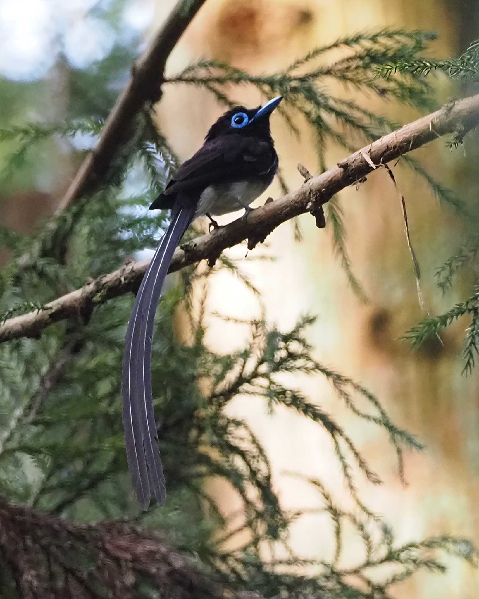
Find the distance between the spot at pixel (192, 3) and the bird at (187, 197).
15.0 centimeters

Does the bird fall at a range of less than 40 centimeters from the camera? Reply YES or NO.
NO

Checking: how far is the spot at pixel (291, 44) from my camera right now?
93.3 centimeters

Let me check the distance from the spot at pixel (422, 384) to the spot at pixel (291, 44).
37.4 centimeters

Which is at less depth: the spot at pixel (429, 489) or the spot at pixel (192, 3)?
the spot at pixel (192, 3)

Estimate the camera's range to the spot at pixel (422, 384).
88.1 centimeters

